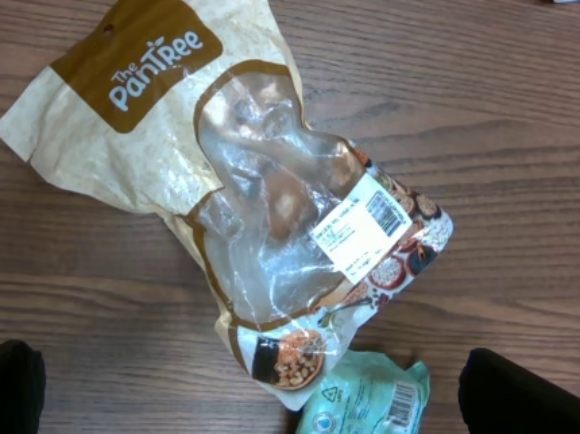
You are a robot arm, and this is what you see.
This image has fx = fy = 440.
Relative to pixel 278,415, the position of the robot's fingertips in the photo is higher.
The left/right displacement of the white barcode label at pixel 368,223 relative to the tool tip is 6 cm to the right.
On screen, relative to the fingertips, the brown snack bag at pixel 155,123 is higher.
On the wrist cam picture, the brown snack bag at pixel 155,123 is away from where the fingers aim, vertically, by 2 cm up.
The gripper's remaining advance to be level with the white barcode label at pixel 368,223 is 14 cm.
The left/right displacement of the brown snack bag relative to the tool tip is 4 cm to the left.
